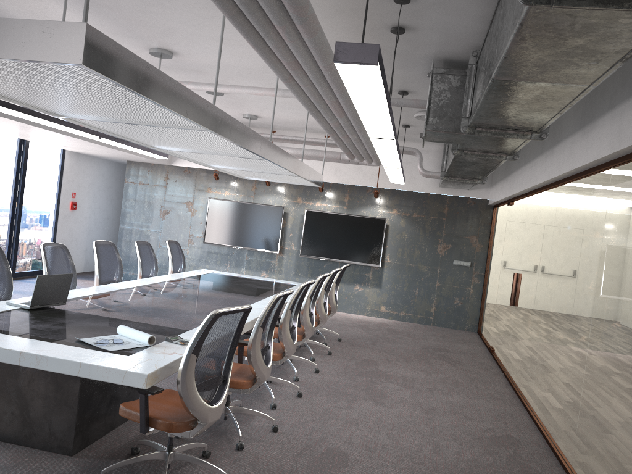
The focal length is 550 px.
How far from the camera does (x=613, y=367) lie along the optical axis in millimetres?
3654

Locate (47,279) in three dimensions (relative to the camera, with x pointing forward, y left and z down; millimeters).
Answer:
(4395, 2153, 339)

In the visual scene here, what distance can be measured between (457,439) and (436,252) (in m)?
6.12

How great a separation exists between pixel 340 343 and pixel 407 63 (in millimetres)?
4239

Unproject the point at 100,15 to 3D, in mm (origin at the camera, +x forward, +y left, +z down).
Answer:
(5002, 1971, -2028)

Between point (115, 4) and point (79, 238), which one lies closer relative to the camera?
point (115, 4)

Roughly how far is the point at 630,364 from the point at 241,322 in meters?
2.43

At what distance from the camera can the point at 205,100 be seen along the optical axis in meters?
3.92

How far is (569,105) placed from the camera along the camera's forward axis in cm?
360

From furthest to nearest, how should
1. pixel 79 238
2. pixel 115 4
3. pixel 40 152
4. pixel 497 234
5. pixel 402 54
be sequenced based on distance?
pixel 79 238 > pixel 40 152 > pixel 497 234 > pixel 402 54 > pixel 115 4

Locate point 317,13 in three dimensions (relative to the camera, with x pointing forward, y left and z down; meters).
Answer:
(4.33, -0.01, -1.77)

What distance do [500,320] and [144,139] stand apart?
18.9 feet

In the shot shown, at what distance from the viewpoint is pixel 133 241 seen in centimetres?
1168

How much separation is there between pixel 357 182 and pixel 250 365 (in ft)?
23.4

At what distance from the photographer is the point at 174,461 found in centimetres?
367

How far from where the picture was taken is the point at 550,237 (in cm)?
582

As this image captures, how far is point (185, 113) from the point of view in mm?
3635

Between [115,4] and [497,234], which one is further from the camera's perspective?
[497,234]

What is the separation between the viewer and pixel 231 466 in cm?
370

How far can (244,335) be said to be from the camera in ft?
24.3

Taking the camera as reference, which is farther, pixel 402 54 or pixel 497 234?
pixel 497 234

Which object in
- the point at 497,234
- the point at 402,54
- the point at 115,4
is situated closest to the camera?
the point at 115,4

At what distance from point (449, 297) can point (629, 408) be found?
7.21m
